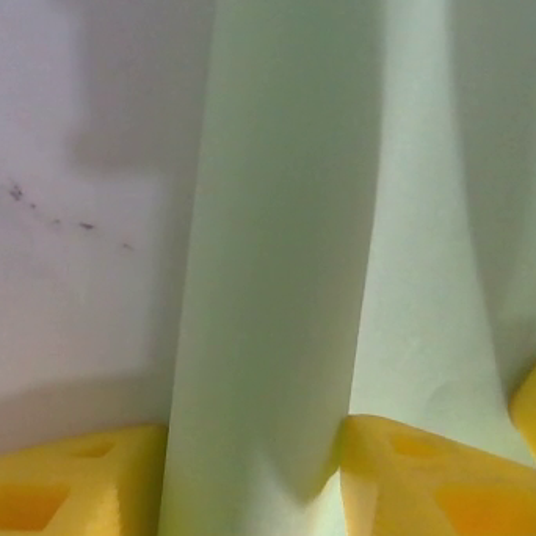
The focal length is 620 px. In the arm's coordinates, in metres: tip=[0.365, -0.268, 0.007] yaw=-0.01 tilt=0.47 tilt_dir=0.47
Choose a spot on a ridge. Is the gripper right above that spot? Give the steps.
Ridge: at (268, 289)
Spot straight below the gripper: (248, 445)
Error right in the image: about 0.003 m
Error up in the image: about 0.025 m
Image right, in the arm's axes = (cos(yaw), sin(yaw)) = (cos(-0.01), sin(-0.01)) = (1.000, -0.010)
Image up, in the arm's axes = (-sin(yaw), cos(yaw)) = (0.010, 1.000)
Move = error right * image right + error up * image up = 0.003 * (1.000, -0.010) + 0.025 * (0.010, 1.000) = (0.003, 0.025) m
Target = tip + move = (0.365, -0.268) + (0.003, 0.025) = (0.368, -0.243) m
Length of the move = sqrt(0.003^2 + 0.025^2) = 0.025 m
Lined up (within 0.02 m)? 0.025 >= 0.02, so no
